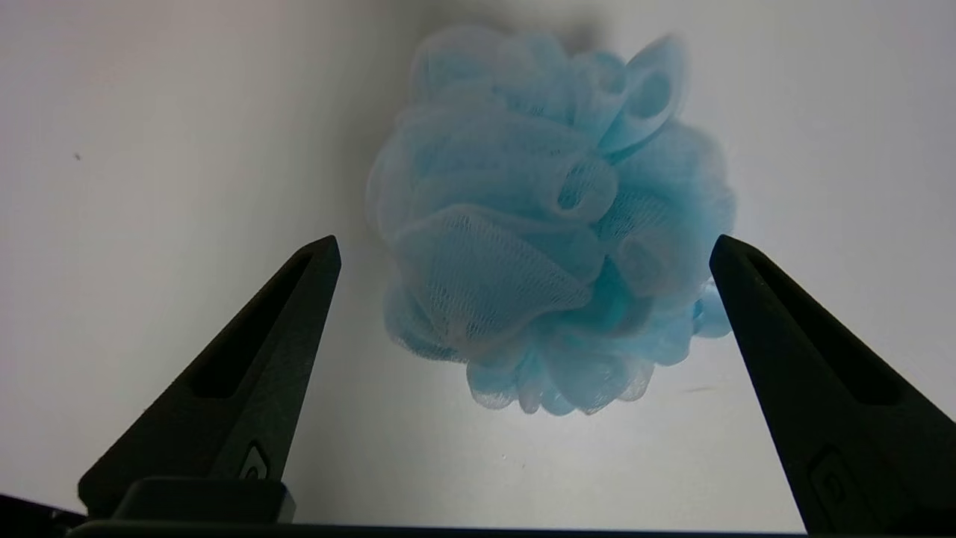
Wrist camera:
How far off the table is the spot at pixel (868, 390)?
Its height is 17.1 cm.
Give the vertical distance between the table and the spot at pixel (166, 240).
It's 0.0 cm up.
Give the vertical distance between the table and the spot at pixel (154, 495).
Its height is 19.3 cm.
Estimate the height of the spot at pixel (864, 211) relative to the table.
It's 0.0 cm up.
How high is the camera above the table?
It's 24.4 cm up.
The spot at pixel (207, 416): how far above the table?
Its height is 17.9 cm.
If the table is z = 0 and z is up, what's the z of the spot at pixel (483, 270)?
It's 11.7 cm up.
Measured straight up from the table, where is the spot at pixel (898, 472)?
Its height is 18.7 cm.
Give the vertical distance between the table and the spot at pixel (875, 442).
Its height is 18.3 cm.
